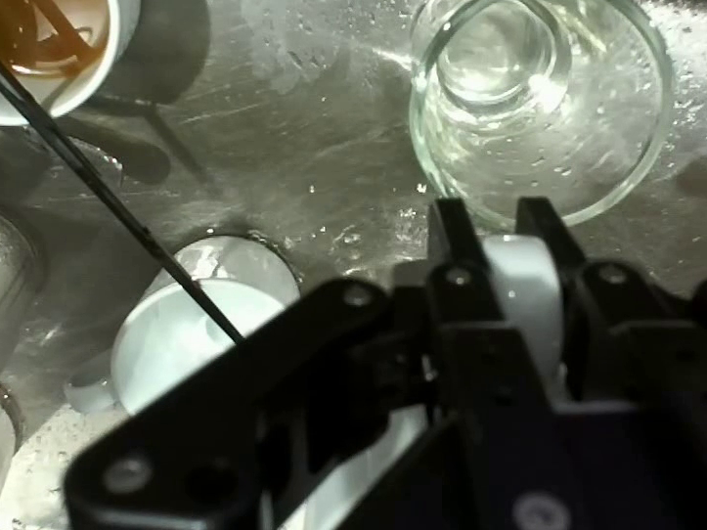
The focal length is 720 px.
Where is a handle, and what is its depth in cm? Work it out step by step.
Location: (87, 386)
Edge pixels: (86, 362), (92, 413)
Apparent size = √((92 − 86)² + (413 − 362)²) = 51 px
Actual size ≈ 2.5 cm
Distance = focal length × actual size ÷ apparent size = 720 × 2.5 ÷ 51 = 35.3 cm
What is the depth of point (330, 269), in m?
0.385
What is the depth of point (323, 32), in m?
0.339
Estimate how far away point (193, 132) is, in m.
0.353
